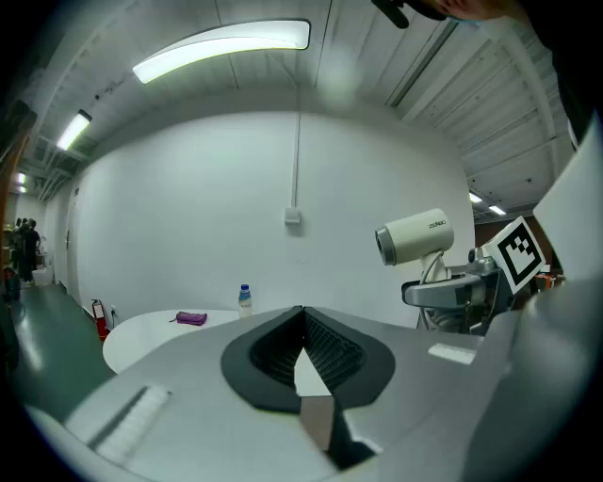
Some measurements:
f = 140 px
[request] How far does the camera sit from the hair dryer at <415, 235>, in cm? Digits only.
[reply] 17.2
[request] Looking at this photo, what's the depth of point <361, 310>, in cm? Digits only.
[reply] 82.9
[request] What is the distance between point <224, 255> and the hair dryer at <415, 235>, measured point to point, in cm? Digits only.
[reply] 88.4
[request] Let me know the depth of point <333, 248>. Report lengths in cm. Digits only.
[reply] 84.5
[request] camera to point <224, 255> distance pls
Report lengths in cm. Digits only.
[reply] 79.2
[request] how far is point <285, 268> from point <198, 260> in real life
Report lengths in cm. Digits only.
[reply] 55.3
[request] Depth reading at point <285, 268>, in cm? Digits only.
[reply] 81.4
